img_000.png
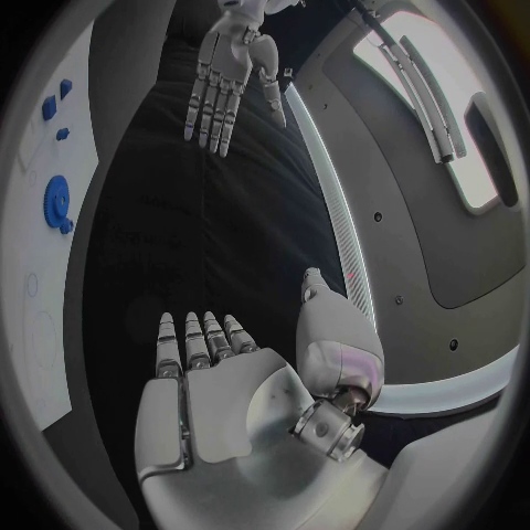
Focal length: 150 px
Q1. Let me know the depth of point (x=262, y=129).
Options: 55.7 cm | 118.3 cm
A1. 118.3 cm

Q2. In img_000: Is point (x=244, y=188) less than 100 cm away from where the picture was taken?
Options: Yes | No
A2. Yes

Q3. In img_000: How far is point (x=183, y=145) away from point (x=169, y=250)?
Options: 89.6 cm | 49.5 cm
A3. 49.5 cm

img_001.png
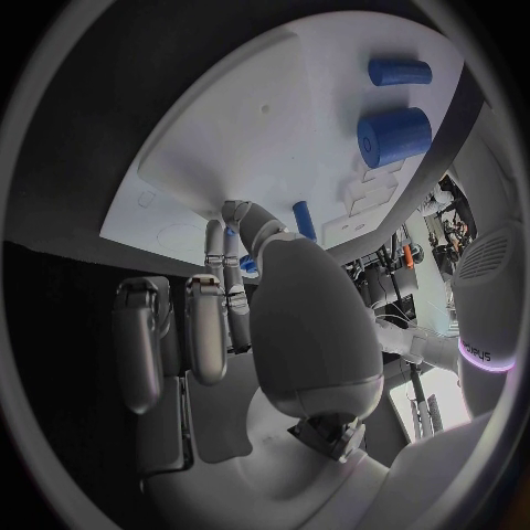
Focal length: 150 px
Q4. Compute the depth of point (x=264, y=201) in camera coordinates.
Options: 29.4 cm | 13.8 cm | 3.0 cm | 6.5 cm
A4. 13.8 cm

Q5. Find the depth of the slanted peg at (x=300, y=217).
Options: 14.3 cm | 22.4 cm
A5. 14.3 cm

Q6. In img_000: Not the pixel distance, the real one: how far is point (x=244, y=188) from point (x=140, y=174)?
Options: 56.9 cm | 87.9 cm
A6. 56.9 cm

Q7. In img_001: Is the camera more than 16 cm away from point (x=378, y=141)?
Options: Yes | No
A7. No

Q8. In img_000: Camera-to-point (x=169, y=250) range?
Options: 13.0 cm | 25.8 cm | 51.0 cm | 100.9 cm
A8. 51.0 cm

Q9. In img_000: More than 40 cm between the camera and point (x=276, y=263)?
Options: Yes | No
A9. Yes

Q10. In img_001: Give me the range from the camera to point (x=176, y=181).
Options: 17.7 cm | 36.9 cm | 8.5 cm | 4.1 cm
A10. 8.5 cm

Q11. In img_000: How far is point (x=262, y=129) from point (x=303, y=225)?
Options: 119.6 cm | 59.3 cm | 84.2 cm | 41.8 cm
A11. 84.2 cm

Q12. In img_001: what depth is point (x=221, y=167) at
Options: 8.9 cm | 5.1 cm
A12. 8.9 cm

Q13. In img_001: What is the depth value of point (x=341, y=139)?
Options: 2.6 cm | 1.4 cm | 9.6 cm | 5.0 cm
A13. 9.6 cm

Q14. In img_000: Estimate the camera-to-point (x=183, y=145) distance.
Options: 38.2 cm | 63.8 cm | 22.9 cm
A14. 63.8 cm

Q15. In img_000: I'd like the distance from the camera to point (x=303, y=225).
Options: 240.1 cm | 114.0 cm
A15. 114.0 cm

